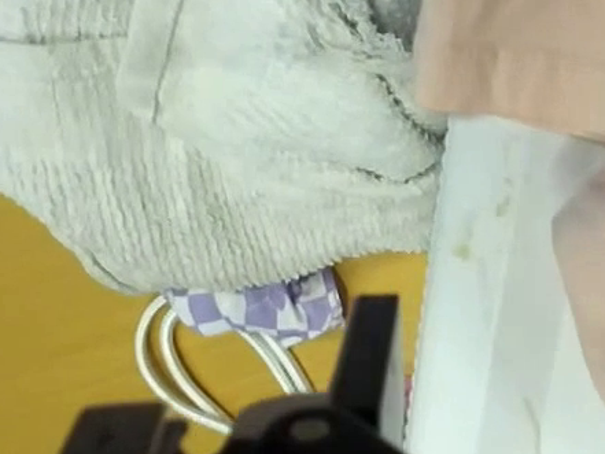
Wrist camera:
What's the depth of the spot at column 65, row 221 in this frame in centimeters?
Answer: 42.2 cm
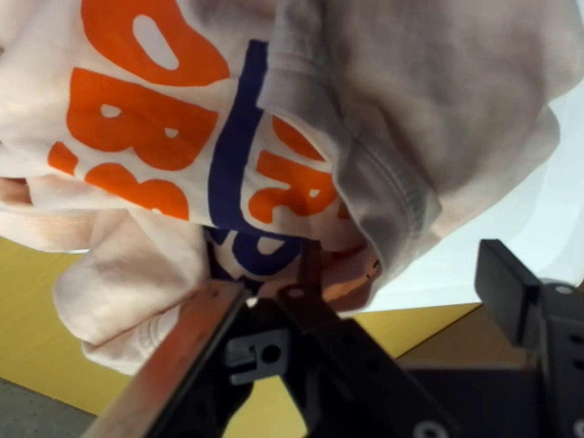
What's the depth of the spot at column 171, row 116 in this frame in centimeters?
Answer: 16.8 cm
